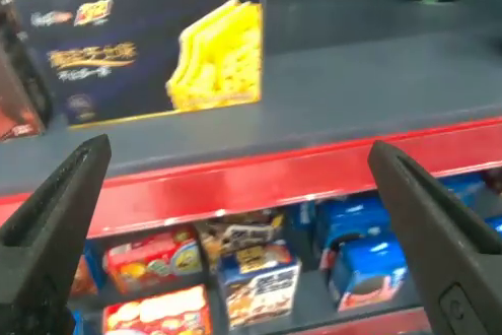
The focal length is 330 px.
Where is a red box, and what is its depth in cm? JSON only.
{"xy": [144, 262], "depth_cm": 58.4}
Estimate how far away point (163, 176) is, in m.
0.246
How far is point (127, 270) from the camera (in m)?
0.585
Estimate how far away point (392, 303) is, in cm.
58.1
